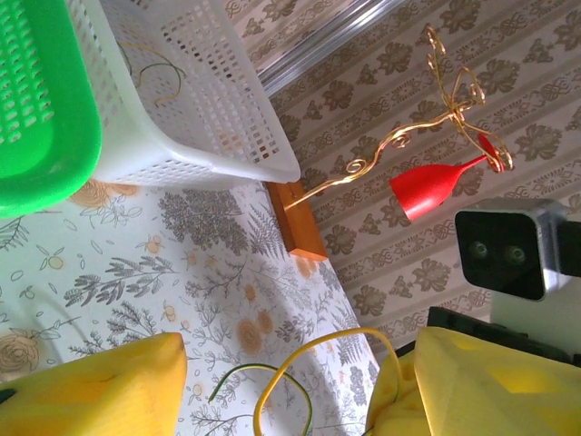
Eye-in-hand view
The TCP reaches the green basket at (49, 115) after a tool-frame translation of 13.5 cm to the left, 3.9 cm up and 12.6 cm forward.
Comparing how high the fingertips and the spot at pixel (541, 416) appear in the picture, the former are higher.
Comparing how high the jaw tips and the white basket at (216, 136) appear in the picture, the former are lower.
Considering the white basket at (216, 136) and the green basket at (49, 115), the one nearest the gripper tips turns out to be the green basket.
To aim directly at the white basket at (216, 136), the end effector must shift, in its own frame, down.
